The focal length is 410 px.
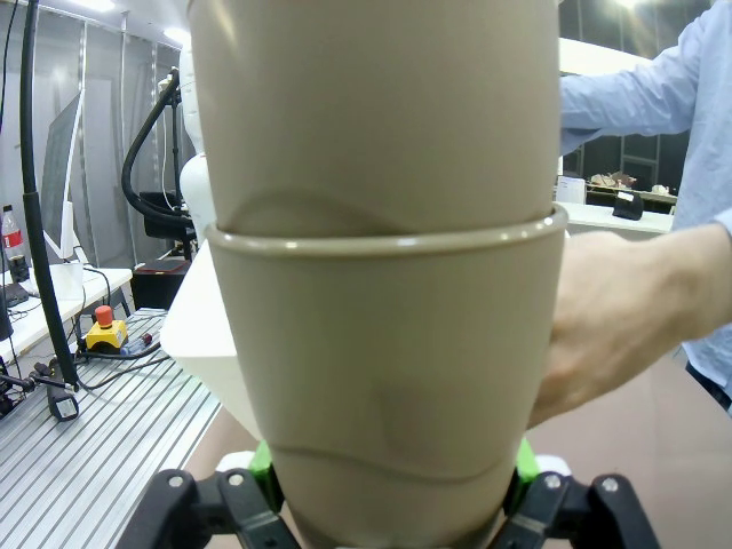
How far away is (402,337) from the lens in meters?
0.062

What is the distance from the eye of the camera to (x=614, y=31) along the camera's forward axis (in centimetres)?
451.0

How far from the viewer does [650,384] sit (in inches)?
16.78

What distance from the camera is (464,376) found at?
6.7 cm

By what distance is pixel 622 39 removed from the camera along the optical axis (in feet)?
14.867

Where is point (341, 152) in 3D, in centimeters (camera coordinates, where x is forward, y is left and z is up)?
(5.4, 0.3, 1.9)

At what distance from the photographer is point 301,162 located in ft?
0.181

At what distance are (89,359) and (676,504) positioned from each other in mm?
995

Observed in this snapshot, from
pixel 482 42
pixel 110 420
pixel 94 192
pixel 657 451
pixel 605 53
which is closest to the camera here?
pixel 482 42

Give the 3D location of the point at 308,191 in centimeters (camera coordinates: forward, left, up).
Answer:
(5.7, 0.8, 1.4)

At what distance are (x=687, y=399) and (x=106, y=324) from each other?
103.5 cm

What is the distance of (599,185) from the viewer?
200.05 inches

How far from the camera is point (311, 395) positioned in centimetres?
7.0

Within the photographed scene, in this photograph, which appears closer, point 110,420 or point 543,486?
point 543,486

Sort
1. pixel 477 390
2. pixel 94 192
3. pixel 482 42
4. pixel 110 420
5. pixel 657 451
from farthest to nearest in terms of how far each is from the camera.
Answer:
1. pixel 94 192
2. pixel 110 420
3. pixel 657 451
4. pixel 477 390
5. pixel 482 42

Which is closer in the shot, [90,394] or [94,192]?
[90,394]

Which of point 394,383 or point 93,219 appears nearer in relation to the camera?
point 394,383

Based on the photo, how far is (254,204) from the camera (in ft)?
0.198

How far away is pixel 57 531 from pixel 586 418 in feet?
2.134

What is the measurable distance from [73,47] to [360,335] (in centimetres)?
394.8

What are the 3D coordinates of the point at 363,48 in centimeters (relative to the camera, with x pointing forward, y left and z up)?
(4.8, 0.0, 3.2)

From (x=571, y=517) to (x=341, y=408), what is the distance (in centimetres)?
6.7

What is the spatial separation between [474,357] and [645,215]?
2.449 metres
